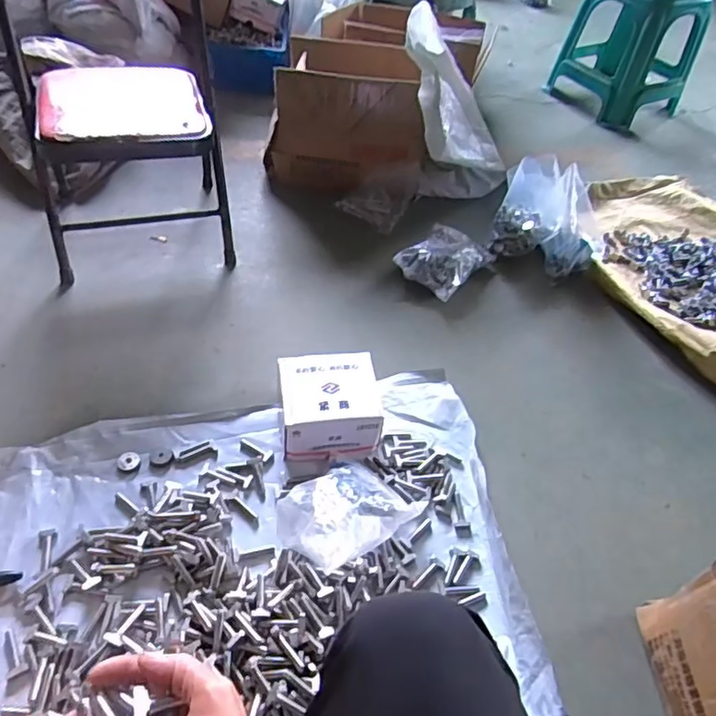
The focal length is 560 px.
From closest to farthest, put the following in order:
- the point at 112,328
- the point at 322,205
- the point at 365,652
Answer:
the point at 365,652 → the point at 112,328 → the point at 322,205

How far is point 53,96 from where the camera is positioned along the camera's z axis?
99.6cm

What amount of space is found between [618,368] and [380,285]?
1.577ft

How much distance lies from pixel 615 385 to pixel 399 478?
45.1 centimetres

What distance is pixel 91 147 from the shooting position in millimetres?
922

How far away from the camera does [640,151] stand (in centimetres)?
172.8

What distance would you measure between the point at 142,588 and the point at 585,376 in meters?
0.785

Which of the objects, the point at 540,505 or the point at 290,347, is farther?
the point at 290,347

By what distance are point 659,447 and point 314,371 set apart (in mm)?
584

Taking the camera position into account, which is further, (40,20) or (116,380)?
(40,20)

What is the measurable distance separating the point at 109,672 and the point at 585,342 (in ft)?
3.202

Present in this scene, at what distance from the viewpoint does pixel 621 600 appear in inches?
29.25

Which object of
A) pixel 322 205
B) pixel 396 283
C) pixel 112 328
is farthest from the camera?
pixel 322 205

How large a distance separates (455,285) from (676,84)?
1278mm

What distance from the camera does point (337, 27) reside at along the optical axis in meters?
1.431

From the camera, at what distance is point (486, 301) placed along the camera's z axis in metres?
1.152

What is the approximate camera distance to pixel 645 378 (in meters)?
1.016

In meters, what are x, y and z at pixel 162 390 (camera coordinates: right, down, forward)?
(-0.317, 0.053, 0.906)

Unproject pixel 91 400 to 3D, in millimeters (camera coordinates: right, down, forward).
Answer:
(-415, 66, 873)

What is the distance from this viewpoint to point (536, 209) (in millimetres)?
1231

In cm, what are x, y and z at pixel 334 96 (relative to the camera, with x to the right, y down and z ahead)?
(-5.1, -57.0, 121.9)

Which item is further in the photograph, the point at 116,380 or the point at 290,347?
the point at 290,347

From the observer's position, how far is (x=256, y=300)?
109.0 cm
